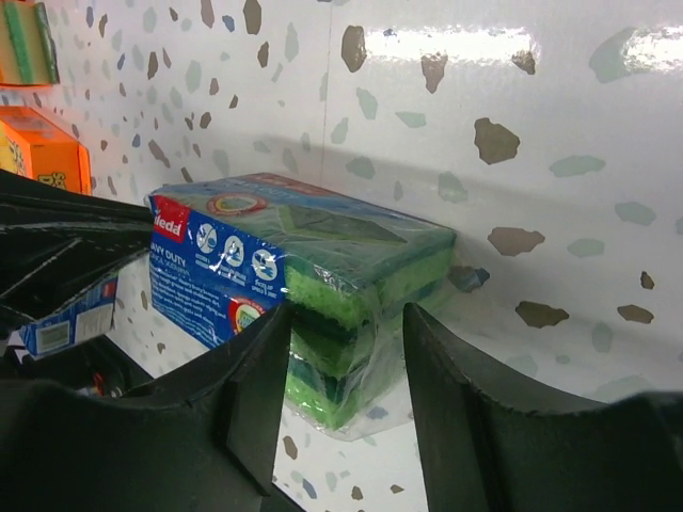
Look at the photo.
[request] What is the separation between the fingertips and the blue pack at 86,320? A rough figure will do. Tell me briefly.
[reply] 39 cm.
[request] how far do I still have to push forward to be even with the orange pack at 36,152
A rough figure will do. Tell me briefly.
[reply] Close to 23 cm.
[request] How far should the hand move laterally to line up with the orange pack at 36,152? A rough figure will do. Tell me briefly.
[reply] Roughly 28 cm to the left.
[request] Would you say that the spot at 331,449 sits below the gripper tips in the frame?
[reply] Yes.
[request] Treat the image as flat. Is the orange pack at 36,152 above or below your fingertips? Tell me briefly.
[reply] The orange pack at 36,152 appears above the fingertips in the image.
